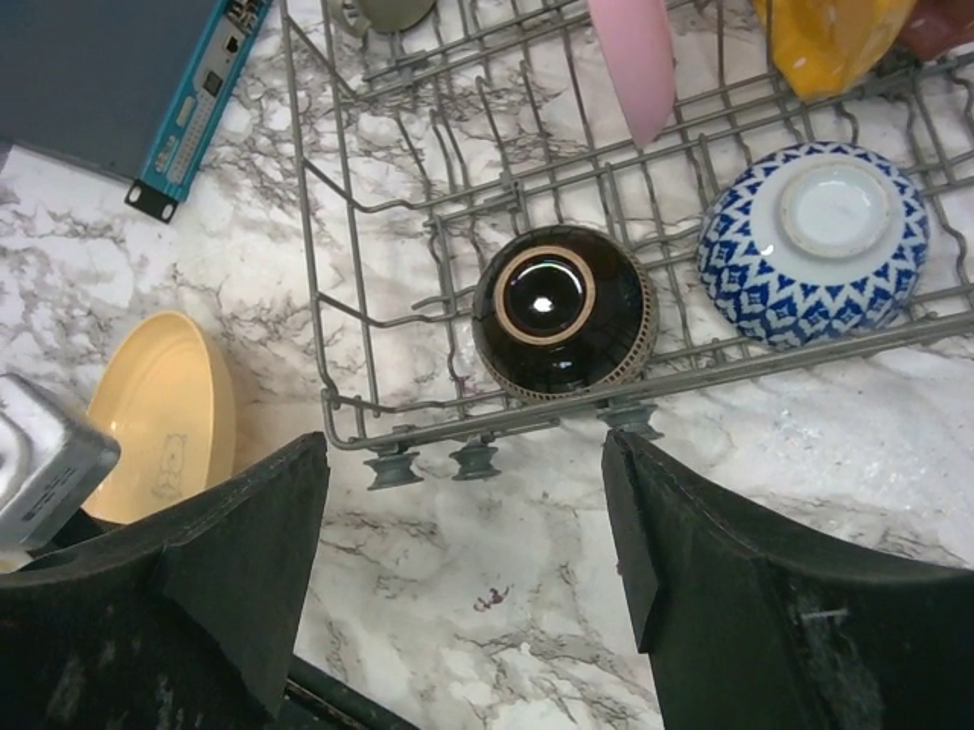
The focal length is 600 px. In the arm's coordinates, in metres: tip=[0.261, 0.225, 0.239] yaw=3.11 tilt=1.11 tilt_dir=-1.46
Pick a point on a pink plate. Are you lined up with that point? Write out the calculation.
Pink plate: pixel (630, 26)
Spot straight below the gripper: (593, 478)
Offset right in the picture ≈ 0.046 m
Offset up in the picture ≈ 0.177 m
Picture right, in the arm's axes = (cos(yaw), sin(yaw)) = (cos(3.11), sin(3.11)) = (-1.000, 0.032)
Picture up, in the arm's axes = (-sin(yaw), cos(yaw)) = (-0.032, -1.000)
Move = offset right × picture right + offset up × picture up = 0.046 × (-1.000, 0.032) + 0.177 × (-0.032, -1.000) = (-0.052, -0.176) m
New position = tip + move = (0.261, 0.225) + (-0.052, -0.176) = (0.209, 0.049) m
Length of the move = √((-0.052)² + (-0.176)²) = 0.184 m
Lined up (within 0.02 m)? 0.184 ≥ 0.02, so no
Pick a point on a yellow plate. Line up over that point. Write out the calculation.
Yellow plate: pixel (163, 396)
Spot straight below the gripper: (593, 478)
Offset right in the picture ≈ -0.285 m
Offset up in the picture ≈ 0.062 m
Picture right, in the arm's axes = (cos(yaw), sin(yaw)) = (cos(3.11), sin(3.11)) = (-1.000, 0.032)
Picture up, in the arm's axes = (-sin(yaw), cos(yaw)) = (-0.032, -1.000)
Move = offset right × picture right + offset up × picture up = -0.285 × (-1.000, 0.032) + 0.062 × (-0.032, -1.000) = (0.283, -0.071) m
New position = tip + move = (0.261, 0.225) + (0.283, -0.071) = (0.544, 0.154) m
Length of the move = √(0.283² + (-0.071)²) = 0.292 m
Already lined up (within 0.02 m)? 0.292 ≥ 0.02, so no
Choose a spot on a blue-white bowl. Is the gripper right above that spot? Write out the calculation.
Blue-white bowl: pixel (813, 244)
Spot straight below the gripper: (593, 478)
Offset right in the picture ≈ 0.121 m
Offset up in the picture ≈ 0.105 m
Picture right, in the arm's axes = (cos(yaw), sin(yaw)) = (cos(3.11), sin(3.11)) = (-1.000, 0.032)
Picture up, in the arm's axes = (-sin(yaw), cos(yaw)) = (-0.032, -1.000)
Move = offset right × picture right + offset up × picture up = 0.121 × (-1.000, 0.032) + 0.105 × (-0.032, -1.000) = (-0.124, -0.101) m
New position = tip + move = (0.261, 0.225) + (-0.124, -0.101) = (0.137, 0.124) m
Length of the move = √((-0.124)² + (-0.101)²) = 0.160 m
Lined up (within 0.02 m)? 0.160 ≥ 0.02, so no
